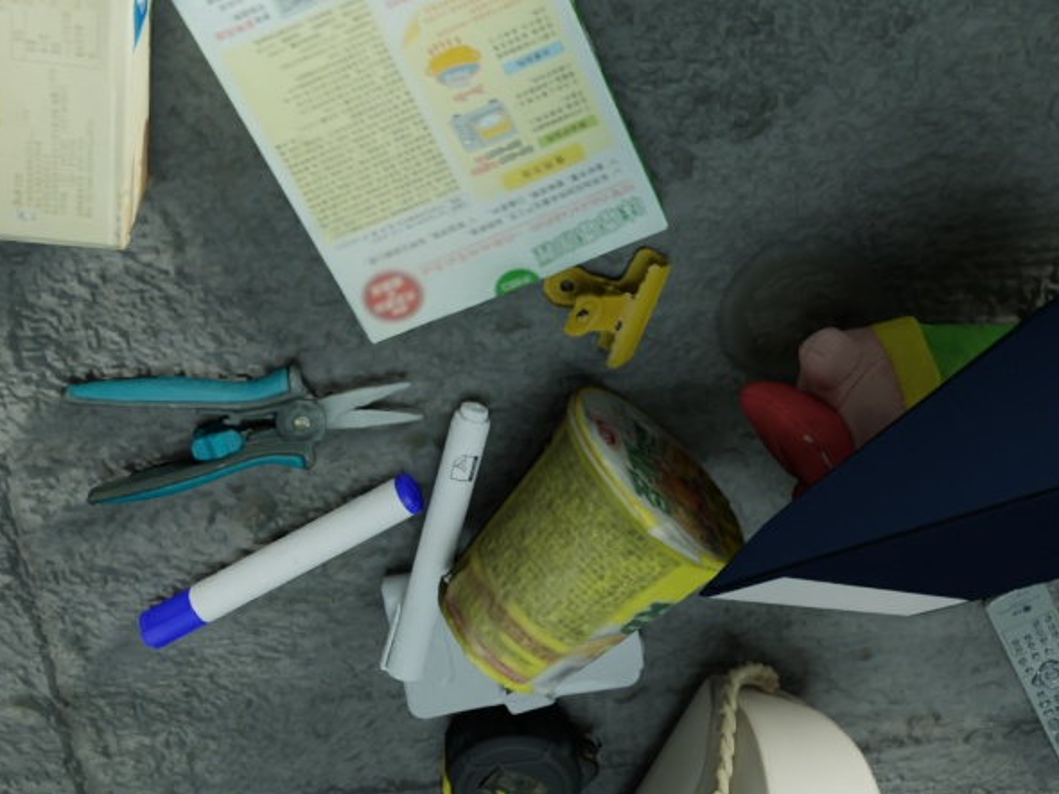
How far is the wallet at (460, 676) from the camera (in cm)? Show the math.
Opposite edges: (380, 599), (644, 667)
True span: about 12.7 cm
Span in pixels = sqrt((644 - 380)^2 + (667 - 599)^2) = 273 px
Focal length: about 1650 px
Distance from the camera = focal length * true span / span in pixels = 1650 * 12.7 / 273 = 76.8 cm
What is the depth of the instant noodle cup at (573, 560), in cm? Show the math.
Opposite edges: (680, 446), (476, 667)
True span: about 12.7 cm
Span in pixels = sqrt((680 - 476)^2 + (667 - 446)^2) = 301 px
Distance from the camera = focal length * true span / span in pixels = 1650 * 12.7 / 301 = 69.6 cm
